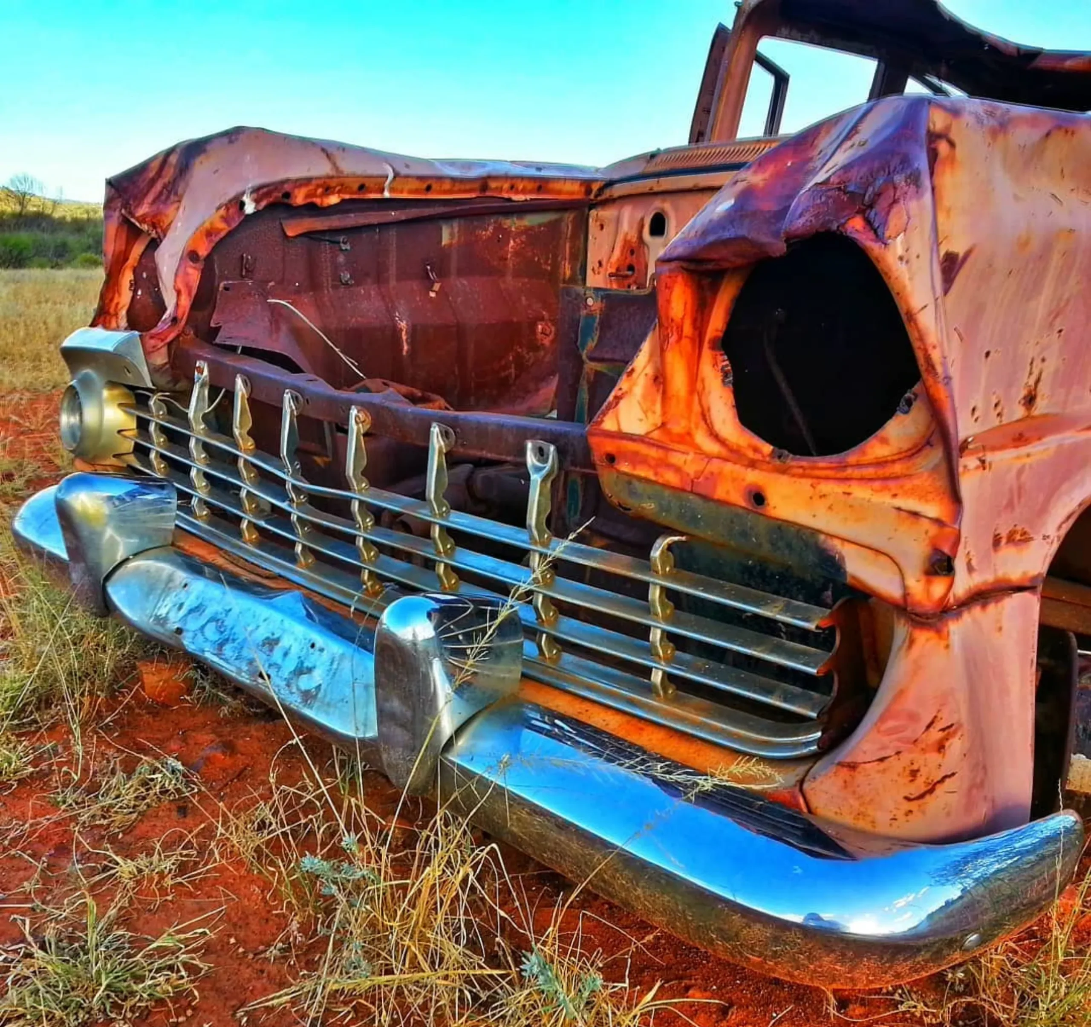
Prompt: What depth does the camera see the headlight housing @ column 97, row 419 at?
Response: 295.5 cm.

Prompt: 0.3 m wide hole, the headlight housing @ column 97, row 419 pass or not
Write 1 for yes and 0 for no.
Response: 1

